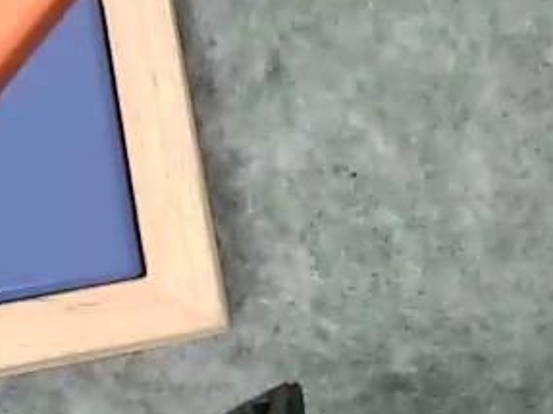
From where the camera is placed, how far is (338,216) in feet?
0.480

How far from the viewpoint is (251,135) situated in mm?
150

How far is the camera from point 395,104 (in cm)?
15.0

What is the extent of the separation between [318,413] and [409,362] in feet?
0.055

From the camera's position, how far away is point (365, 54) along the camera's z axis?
15.2 cm

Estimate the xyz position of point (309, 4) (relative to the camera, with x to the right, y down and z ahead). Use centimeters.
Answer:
(0.6, -3.5, 15.4)

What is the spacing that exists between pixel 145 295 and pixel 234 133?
32 millimetres

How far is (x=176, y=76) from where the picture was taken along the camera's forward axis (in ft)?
0.472

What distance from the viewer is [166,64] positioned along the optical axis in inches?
5.67

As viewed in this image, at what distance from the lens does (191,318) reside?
14.0cm

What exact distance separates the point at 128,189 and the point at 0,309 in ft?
0.089

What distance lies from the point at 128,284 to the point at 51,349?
0.016 meters

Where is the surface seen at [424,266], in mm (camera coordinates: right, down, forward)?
(25, 10, 144)

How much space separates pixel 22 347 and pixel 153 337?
2.0 cm

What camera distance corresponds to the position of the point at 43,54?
150 millimetres

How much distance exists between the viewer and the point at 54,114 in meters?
0.147

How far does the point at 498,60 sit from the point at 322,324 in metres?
0.055

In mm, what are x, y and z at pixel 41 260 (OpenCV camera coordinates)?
(-37, 9, 142)
